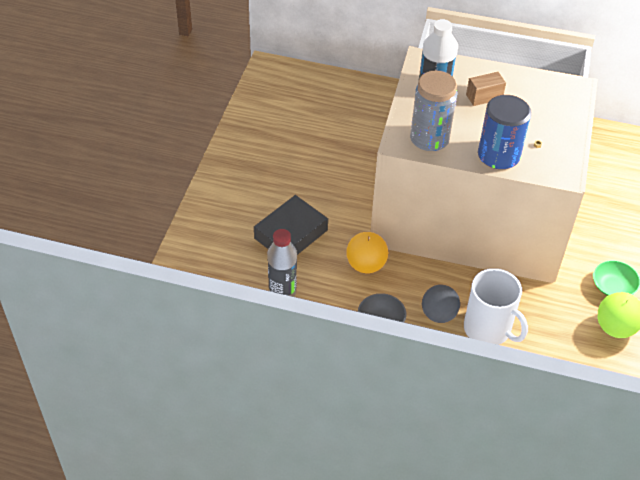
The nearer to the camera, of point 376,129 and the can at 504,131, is the can at 504,131.
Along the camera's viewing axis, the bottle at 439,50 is 1.77 m out.
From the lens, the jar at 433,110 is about 1.69 m away.
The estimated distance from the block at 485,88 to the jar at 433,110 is 0.17 m.
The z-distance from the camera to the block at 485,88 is 1.82 m.
